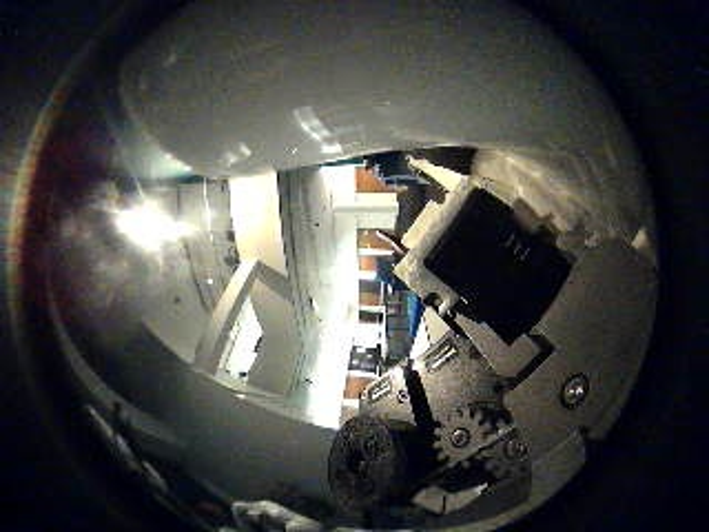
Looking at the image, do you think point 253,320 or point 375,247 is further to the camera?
point 375,247

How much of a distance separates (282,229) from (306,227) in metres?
1.048

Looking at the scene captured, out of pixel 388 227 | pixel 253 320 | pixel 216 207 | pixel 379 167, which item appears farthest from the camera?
pixel 388 227

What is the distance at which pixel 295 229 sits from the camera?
3958mm

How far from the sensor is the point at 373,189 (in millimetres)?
5538

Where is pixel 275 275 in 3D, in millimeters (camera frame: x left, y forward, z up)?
(1793, 3721, -322)

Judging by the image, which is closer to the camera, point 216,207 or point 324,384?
point 216,207

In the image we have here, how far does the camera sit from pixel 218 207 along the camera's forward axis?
3.692 metres

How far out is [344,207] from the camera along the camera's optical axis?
220.53 inches

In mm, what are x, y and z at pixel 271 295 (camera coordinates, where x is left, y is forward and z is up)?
(1989, 3842, -829)

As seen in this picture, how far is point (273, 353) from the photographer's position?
383.2 cm

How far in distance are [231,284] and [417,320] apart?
3.783 metres

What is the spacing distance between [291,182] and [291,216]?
2.708 ft

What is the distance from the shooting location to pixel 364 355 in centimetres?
511.2

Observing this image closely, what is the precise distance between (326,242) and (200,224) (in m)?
3.771

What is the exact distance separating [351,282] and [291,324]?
2.472 m

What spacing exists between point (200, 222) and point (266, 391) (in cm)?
450.9

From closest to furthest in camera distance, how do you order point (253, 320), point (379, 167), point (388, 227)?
1. point (379, 167)
2. point (253, 320)
3. point (388, 227)

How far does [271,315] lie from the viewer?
3959mm

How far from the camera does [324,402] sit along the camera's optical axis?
12.884 ft

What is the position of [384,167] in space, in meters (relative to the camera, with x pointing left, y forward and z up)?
(-0.483, 2.305, 1.434)

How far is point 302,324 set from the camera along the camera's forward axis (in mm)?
4171
